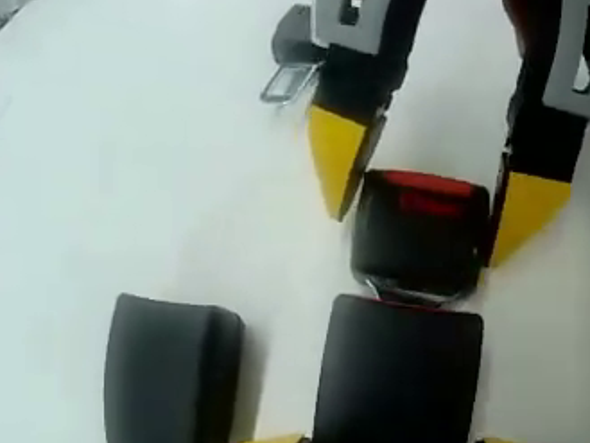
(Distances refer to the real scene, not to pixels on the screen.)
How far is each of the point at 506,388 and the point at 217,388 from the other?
0.112 meters

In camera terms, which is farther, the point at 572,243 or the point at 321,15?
the point at 572,243

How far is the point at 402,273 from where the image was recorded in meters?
0.130

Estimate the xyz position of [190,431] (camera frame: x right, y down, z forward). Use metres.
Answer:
(-0.041, 0.072, 0.118)

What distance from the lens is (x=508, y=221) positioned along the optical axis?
4.44 inches

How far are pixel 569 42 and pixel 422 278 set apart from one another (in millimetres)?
93

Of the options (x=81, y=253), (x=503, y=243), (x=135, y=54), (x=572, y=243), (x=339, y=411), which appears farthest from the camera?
(x=135, y=54)

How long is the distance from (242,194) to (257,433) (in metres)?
0.110

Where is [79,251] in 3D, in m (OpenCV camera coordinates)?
(-0.125, 0.014, 0.193)

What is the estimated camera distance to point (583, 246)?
14.2 centimetres

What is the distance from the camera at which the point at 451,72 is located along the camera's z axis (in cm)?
20.6

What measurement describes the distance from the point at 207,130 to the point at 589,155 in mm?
220

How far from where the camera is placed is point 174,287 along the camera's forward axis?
171 millimetres

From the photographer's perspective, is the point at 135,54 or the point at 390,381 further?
the point at 135,54

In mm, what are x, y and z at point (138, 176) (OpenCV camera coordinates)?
(-92, -27, 208)

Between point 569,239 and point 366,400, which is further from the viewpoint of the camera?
point 569,239

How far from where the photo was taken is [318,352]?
5.73 inches

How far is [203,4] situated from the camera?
299 mm

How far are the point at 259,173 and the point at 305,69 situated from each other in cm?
7.9

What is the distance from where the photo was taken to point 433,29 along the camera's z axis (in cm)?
23.1

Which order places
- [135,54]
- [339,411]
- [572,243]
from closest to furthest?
[339,411], [572,243], [135,54]

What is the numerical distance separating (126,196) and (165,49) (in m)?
0.138

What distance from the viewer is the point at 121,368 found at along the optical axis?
131mm
